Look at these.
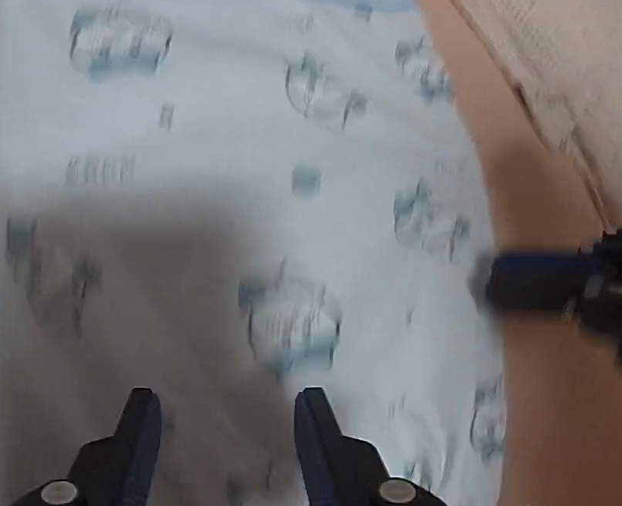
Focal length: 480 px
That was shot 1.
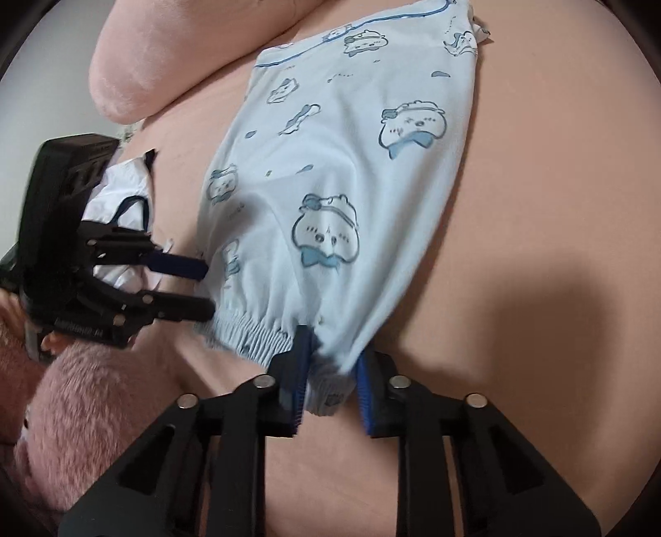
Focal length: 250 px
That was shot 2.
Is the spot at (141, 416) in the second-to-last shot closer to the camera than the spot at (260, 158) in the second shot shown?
yes
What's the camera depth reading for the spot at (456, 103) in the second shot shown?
11.0 cm
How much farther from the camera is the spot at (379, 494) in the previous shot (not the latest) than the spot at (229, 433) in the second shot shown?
2.6 cm
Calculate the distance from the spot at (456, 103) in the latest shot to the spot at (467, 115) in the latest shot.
1.0 cm
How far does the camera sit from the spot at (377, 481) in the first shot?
8.8 cm
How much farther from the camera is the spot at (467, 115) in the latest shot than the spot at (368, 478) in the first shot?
2.2 cm
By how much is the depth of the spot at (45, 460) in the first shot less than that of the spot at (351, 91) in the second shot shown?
2.3 cm
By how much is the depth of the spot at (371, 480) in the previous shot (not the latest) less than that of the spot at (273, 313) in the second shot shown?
4.3 cm
